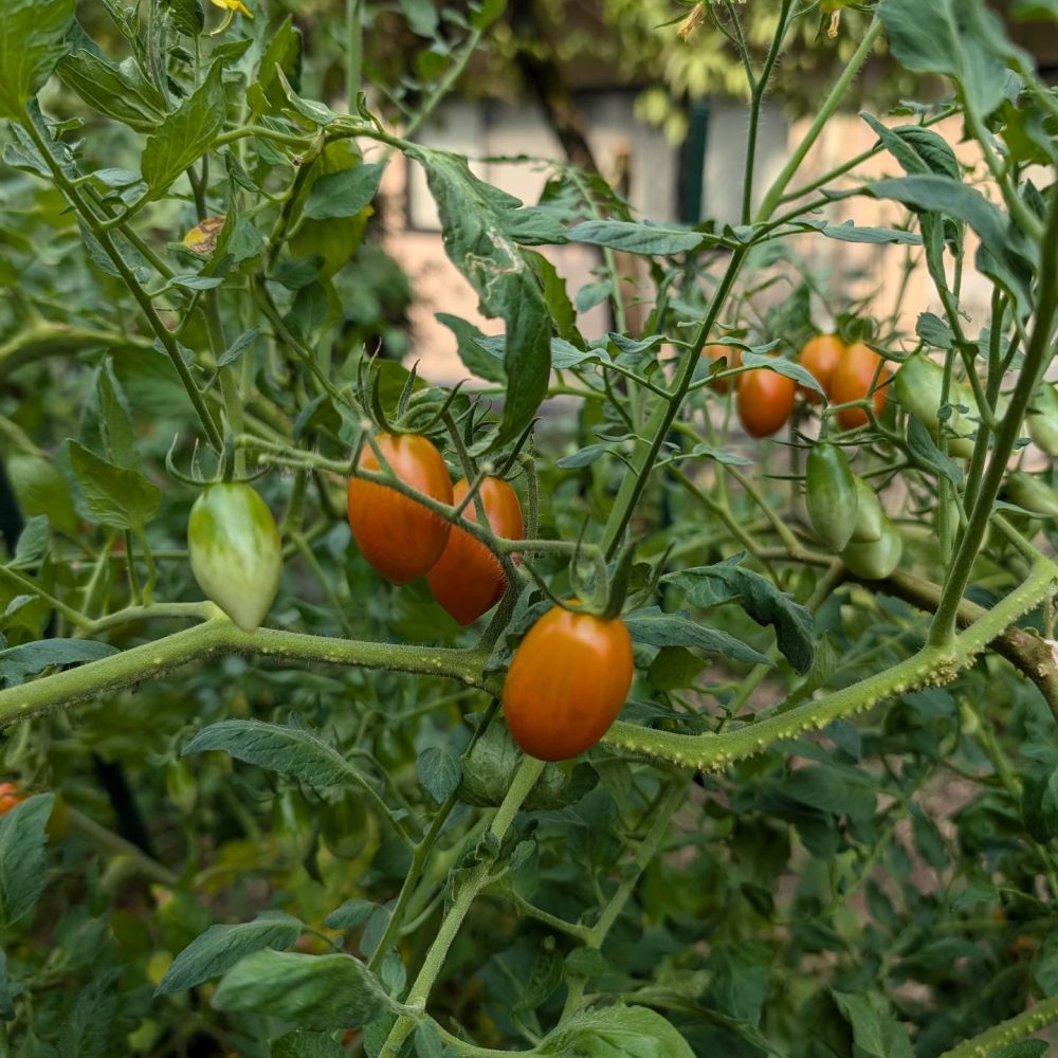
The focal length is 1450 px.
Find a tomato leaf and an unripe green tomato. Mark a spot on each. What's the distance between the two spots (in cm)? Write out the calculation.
Tomato leaf: at (494, 277), depth ≈ 35.0 cm
Unripe green tomato: at (235, 551), depth ≈ 37.3 cm
Offset in the image plane ≈ 9.4 cm
Depth offset = 37.3 − 35.0 = 2.3 cm
Straight-line distance = √(offset in the image plane² + depth offset²) = √(9.4² + 2.3²) = 9.7 cm
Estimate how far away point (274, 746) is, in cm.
42.9
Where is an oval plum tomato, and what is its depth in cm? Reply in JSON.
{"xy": [398, 513], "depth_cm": 39.7}
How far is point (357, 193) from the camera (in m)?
0.468
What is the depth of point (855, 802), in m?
0.551
